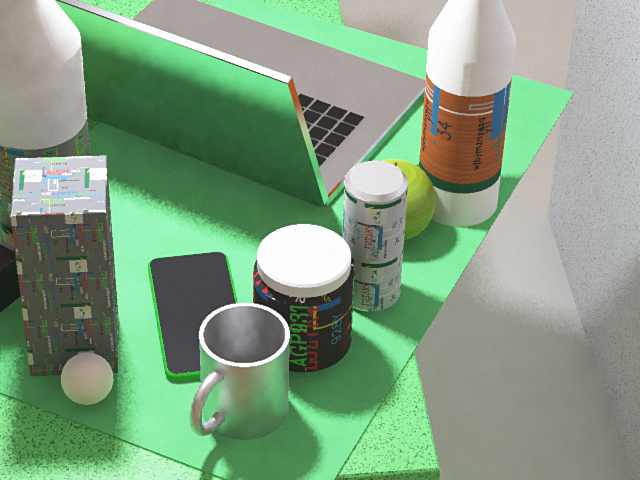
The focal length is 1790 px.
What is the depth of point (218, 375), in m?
1.400
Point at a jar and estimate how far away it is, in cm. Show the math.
Position in the image: (308, 292)
Edge pixels: (303, 224), (303, 371)
Apparent size = 371 - 224 = 147 px
Physical size: about 12.3 cm
Distance from the camera = focal length * physical size / apparent size = 1790 * 12.3 / 147 = 149.8 cm
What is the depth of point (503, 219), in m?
2.584
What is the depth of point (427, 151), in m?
1.618
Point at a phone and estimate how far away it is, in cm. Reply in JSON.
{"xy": [187, 305], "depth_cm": 155.4}
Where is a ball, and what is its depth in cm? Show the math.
Position in the image: (87, 378)
Edge pixels: (61, 379), (112, 379)
Apparent size = 112 - 61 = 51 px
Physical size: about 4.1 cm
Distance from the camera = focal length * physical size / apparent size = 1790 * 4.1 / 51 = 143.9 cm
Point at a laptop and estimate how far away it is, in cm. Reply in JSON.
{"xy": [239, 94], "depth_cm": 155.3}
